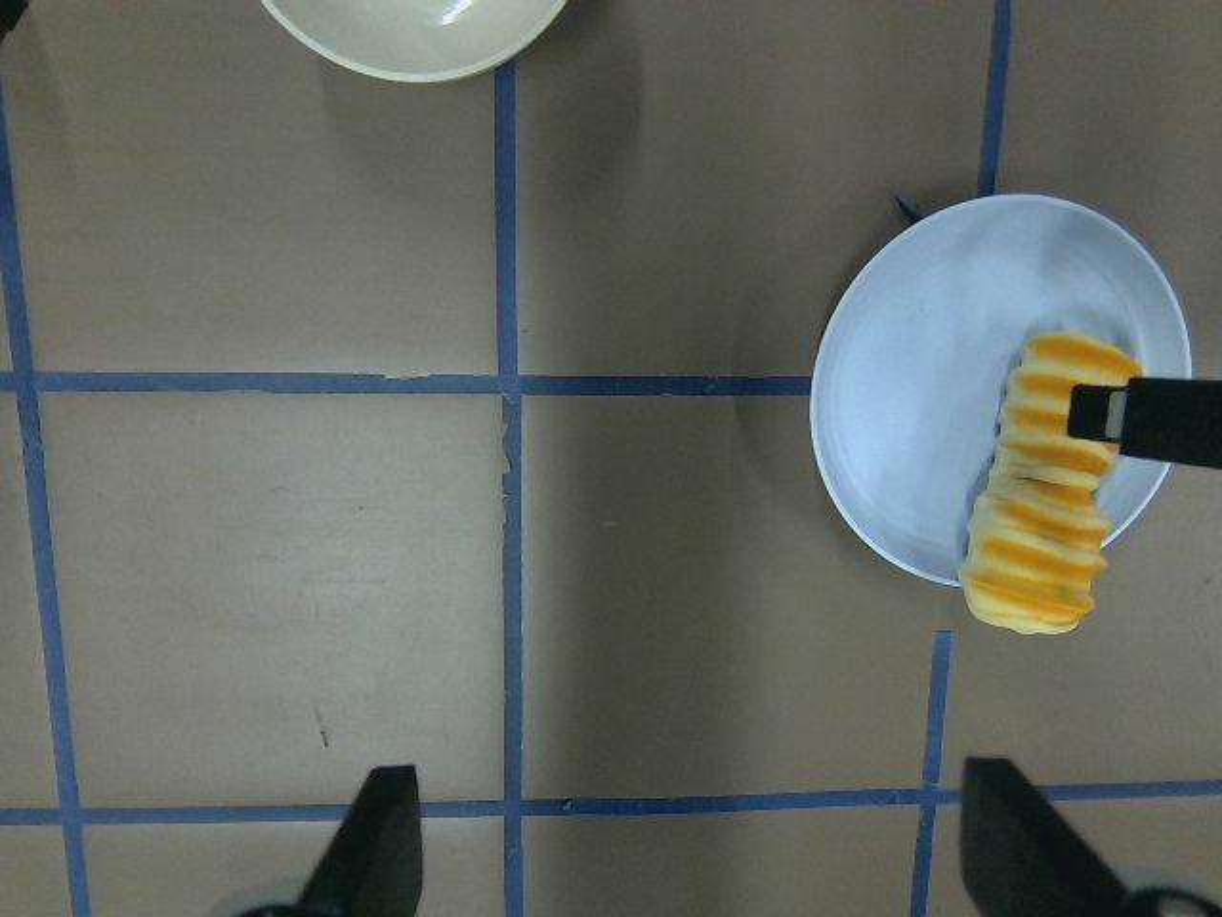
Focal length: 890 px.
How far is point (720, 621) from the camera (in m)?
0.491
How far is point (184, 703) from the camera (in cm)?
47.6
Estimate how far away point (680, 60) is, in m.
0.423
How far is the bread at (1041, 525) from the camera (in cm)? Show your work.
Actual size ≈ 15.1 cm
Edges: (1019, 632), (1081, 334)
Size in the image = √((1081 - 1019)² + (632 - 334)²) = 304 px
Depth = focal length · actual size / size in the image = 890 · 15.1 / 304 = 44.2 cm
